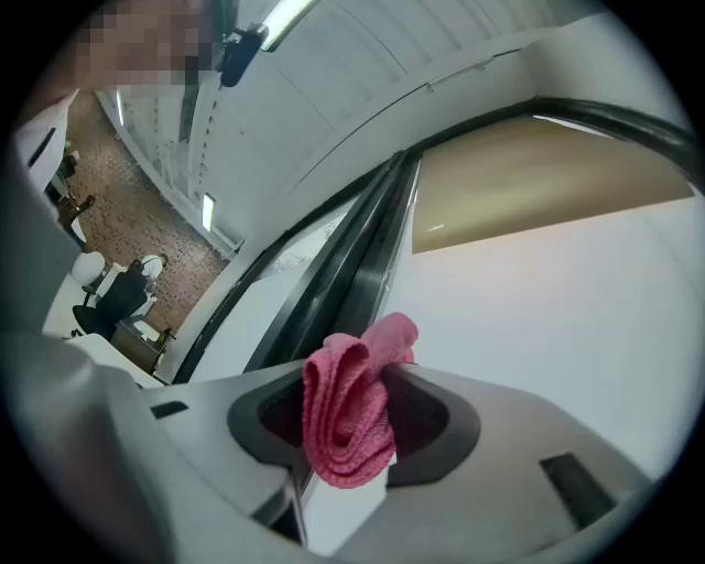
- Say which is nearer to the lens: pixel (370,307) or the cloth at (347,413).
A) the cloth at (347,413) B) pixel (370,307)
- A
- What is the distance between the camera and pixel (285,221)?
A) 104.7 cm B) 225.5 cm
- B
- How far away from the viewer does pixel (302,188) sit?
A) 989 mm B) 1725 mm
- B
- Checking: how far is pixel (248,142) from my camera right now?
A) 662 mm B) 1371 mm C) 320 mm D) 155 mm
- B
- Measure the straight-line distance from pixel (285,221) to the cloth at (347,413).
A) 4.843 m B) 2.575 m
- B
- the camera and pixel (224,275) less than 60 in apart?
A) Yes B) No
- B
